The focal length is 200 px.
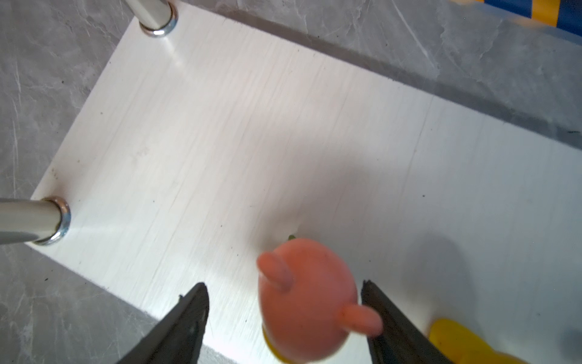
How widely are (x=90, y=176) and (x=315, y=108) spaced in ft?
0.543

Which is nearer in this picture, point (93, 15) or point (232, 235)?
point (232, 235)

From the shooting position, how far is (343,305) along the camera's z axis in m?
0.070

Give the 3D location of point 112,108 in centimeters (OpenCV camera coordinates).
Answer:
(-12.7, -4.7, 15.2)

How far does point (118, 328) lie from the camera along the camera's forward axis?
0.624 ft

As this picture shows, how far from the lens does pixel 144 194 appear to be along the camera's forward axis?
14.0cm

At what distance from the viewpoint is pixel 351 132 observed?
0.140m

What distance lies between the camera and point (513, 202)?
0.420 ft

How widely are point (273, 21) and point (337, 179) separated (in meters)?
0.196

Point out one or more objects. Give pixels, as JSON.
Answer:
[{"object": "pink animal figurine", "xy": [305, 299]}]

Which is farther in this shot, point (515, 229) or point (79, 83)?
point (79, 83)

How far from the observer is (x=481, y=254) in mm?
124

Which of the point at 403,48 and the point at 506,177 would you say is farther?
the point at 403,48

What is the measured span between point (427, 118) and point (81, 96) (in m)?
0.340

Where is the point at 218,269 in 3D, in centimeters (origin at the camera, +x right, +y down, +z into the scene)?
(-4.2, 5.6, 13.1)

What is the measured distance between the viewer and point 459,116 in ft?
0.452

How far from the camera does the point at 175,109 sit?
14.9cm

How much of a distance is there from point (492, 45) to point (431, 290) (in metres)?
0.250
